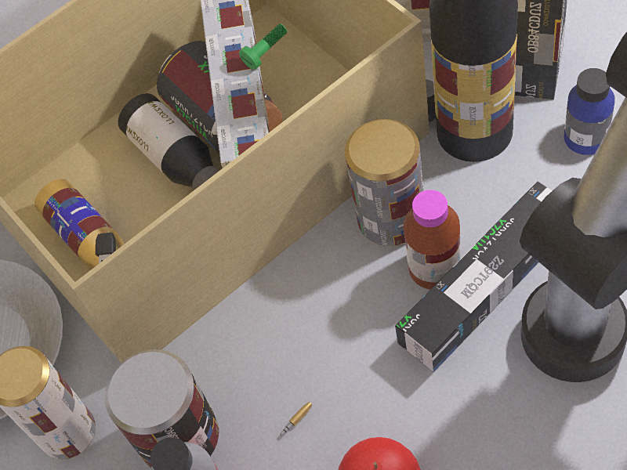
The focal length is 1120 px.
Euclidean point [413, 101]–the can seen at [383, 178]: 13.2 centimeters
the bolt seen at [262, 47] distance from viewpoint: 103.8 centimeters
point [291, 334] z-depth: 103.2 centimeters
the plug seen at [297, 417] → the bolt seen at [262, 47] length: 34.1 centimeters
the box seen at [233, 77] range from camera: 104.5 centimeters
